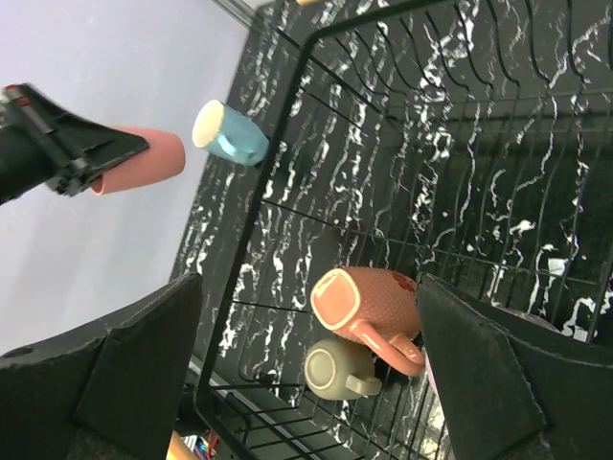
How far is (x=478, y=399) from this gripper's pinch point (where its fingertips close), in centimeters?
7.4

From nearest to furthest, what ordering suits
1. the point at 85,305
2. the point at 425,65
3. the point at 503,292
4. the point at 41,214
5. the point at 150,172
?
the point at 503,292 < the point at 150,172 < the point at 425,65 < the point at 41,214 < the point at 85,305

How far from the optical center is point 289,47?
2.317 ft

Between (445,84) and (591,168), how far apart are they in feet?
0.645

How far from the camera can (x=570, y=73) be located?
367 mm

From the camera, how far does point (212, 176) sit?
78.0cm

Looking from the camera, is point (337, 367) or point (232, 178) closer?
point (337, 367)

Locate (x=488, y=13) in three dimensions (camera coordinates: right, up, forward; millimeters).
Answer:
(212, 263, 443)

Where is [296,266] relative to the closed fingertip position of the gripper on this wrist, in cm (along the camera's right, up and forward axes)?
(-1.9, -2.9, 40.5)

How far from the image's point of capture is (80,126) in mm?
373

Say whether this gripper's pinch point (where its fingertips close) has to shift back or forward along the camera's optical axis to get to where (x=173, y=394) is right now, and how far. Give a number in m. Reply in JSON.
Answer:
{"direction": "back", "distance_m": 0.030}

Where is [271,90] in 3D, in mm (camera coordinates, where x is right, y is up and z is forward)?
(-74, 272, 711)

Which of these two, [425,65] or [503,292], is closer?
[503,292]

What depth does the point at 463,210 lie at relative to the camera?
0.406 meters

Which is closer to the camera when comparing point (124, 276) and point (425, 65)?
point (425, 65)

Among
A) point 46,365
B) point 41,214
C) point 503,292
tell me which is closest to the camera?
point 46,365

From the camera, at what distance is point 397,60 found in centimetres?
52.0

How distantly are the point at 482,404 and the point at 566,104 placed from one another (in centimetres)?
38.0

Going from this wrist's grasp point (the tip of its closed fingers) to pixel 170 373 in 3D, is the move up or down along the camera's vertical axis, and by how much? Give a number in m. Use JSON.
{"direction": "down", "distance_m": 0.024}

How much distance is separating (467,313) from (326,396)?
317 millimetres

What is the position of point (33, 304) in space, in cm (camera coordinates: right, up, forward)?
(-50.1, -12.7, 67.0)

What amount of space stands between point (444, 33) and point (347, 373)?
17.05 inches

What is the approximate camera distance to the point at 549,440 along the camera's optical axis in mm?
68

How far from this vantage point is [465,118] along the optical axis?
43.1 centimetres

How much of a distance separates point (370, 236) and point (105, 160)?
31.1 cm

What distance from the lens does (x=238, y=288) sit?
63.2cm

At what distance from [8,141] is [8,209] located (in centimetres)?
38.5
